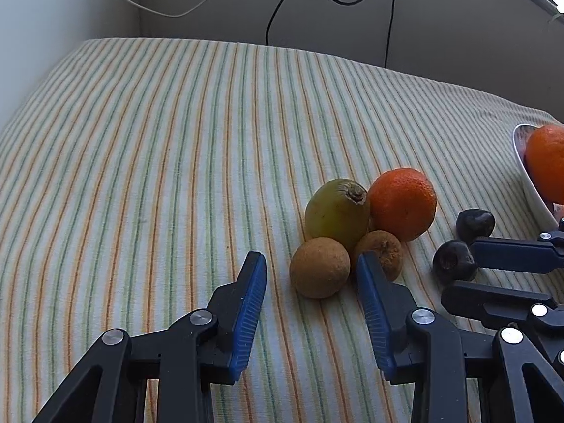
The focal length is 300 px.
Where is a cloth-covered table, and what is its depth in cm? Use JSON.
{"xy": [146, 151], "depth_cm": 15.2}
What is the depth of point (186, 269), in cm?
11.7
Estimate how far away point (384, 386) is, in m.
0.101
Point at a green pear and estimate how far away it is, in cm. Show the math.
Pixel: (337, 213)
Edges: (308, 202), (372, 226)
Size in pixels = sqrt((372 - 308)**2 + (226 - 202)**2) = 68 px
Physical size ~ 3.2 cm
Distance = focal length * physical size / size in pixels = 300 * 3.2 / 68 = 14.1 cm
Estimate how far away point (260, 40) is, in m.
0.435
